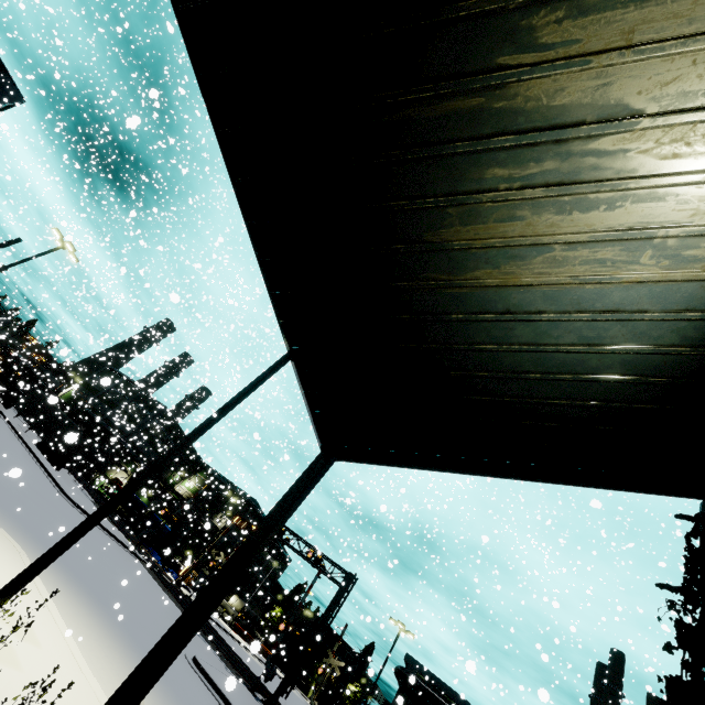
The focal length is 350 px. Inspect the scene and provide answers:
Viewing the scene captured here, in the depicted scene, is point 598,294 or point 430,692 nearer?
point 598,294

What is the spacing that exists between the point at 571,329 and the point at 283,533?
3081 centimetres

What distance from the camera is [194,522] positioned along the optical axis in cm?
5844

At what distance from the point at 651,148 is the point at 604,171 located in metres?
0.35

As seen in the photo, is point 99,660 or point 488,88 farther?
point 99,660

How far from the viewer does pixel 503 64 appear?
292 cm

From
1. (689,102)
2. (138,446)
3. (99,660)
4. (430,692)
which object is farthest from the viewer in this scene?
(138,446)

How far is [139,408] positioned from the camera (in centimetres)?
6256

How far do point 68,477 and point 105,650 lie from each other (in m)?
38.1

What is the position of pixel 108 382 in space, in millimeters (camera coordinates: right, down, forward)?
(-2836, 352, 4098)

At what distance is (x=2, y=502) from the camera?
1270cm

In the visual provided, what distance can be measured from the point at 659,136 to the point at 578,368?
2.60 meters

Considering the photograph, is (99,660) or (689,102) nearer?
(689,102)

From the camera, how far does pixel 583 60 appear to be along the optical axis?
9.20 feet

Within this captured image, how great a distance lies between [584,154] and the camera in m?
3.18

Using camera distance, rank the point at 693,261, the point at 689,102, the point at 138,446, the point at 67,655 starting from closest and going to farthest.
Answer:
the point at 689,102 < the point at 693,261 < the point at 67,655 < the point at 138,446

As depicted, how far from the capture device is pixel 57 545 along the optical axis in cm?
654

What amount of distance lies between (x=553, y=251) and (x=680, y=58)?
1618 millimetres

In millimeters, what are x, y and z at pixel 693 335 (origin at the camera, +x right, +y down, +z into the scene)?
(3842, -192, 3973)

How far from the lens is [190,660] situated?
53.6 feet

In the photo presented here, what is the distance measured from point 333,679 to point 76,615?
29.7 m

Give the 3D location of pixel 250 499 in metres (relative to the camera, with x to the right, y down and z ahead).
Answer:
(-17.72, 25.58, 61.31)

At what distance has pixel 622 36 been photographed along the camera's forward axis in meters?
2.68
